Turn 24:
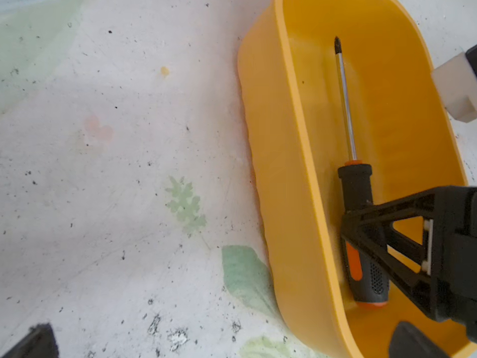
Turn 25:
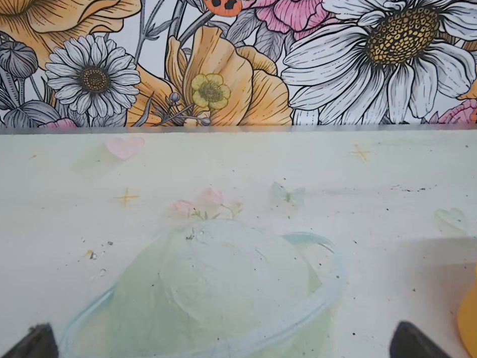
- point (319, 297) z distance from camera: 327 mm
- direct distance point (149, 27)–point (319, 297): 368 mm
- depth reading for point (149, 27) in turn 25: 436 mm
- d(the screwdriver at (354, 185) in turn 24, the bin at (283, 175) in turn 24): 93 mm
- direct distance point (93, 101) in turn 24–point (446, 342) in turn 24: 276 mm
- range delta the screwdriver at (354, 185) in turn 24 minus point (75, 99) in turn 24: 84 mm
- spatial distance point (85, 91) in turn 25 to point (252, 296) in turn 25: 360 mm
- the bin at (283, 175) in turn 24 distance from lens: 201 mm
